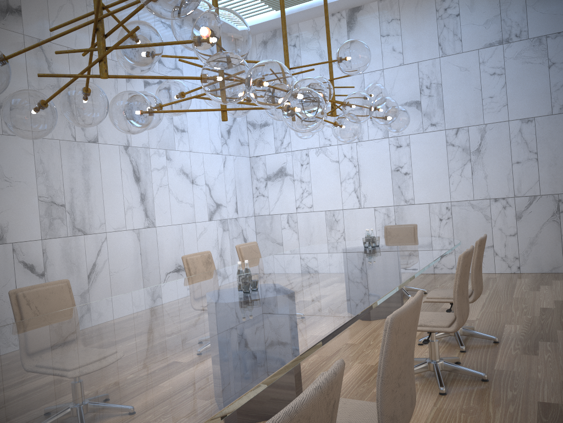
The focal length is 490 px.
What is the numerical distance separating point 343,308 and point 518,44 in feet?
23.0

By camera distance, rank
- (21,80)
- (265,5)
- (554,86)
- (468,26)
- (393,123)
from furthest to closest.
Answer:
(265,5) > (468,26) > (554,86) > (21,80) > (393,123)

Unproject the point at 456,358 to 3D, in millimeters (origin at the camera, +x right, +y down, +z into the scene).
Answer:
(1434, 1208, 4005)

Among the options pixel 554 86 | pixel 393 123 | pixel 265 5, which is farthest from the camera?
pixel 265 5

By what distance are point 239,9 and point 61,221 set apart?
17.0ft

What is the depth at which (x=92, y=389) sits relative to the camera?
5.65 feet

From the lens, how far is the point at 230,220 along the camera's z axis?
9556 mm

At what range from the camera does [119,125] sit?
310 cm

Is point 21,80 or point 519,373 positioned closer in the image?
point 519,373

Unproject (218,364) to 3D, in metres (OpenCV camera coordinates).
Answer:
(-0.24, 0.59, 1.88)

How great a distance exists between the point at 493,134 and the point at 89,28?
21.2 feet

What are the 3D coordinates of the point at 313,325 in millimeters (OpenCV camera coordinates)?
(154, 552, 2373)

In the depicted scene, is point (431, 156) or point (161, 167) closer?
point (161, 167)

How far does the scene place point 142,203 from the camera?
748cm

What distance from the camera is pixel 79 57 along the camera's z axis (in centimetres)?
663

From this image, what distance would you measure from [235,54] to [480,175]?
695 cm

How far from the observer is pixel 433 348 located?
3775 millimetres

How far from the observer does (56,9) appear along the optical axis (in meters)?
6.36

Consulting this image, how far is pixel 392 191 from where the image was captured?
8.94m

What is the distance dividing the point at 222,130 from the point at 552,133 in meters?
5.74

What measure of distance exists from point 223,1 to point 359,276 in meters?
6.68

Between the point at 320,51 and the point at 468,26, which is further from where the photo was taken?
the point at 320,51

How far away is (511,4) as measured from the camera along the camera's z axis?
787 cm
